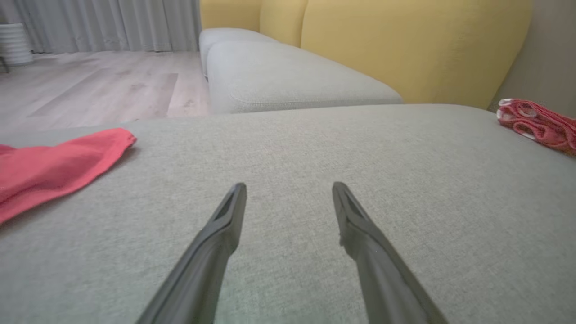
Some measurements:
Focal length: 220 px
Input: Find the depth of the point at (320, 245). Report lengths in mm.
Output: 152
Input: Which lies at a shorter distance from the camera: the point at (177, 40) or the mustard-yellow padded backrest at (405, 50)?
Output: mustard-yellow padded backrest at (405, 50)
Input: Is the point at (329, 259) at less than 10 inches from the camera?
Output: Yes
